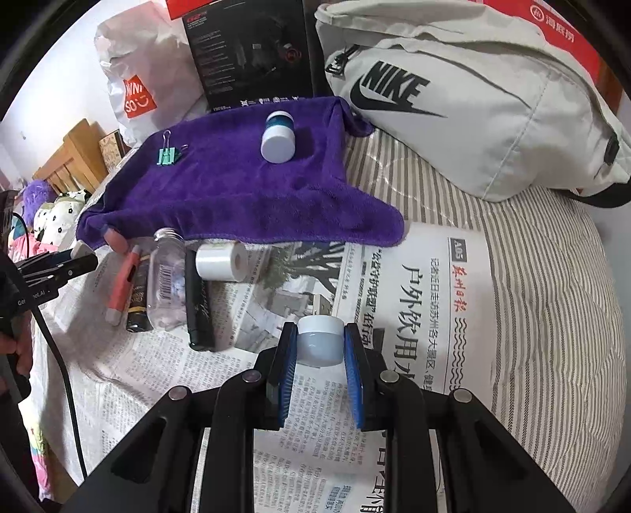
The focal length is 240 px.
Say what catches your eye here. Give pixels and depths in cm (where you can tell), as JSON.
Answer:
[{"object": "small white jar", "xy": [320, 341], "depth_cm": 11.0}, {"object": "clear bottle", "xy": [168, 280]}]

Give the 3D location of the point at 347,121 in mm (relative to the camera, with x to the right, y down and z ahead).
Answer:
(32, -181, 258)

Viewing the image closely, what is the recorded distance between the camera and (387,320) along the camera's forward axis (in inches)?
5.96

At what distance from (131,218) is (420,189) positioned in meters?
0.30

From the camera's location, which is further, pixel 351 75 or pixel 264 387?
pixel 351 75

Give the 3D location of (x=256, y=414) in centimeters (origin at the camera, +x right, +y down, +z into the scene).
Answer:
(-2.2, 4.8, 6.8)

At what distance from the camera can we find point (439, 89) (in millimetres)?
157

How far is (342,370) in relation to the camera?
13.9 cm

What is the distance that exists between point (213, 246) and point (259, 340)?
75mm

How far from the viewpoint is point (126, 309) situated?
0.17 m

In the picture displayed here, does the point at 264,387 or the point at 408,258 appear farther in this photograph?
the point at 408,258

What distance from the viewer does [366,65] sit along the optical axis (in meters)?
0.21

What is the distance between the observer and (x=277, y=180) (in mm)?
227

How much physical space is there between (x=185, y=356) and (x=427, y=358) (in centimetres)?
16.7

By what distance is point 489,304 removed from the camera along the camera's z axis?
14.2 cm

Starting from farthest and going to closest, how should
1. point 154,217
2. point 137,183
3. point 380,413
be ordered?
point 137,183
point 154,217
point 380,413

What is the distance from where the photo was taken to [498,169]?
0.16 meters

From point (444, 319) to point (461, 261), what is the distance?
48mm
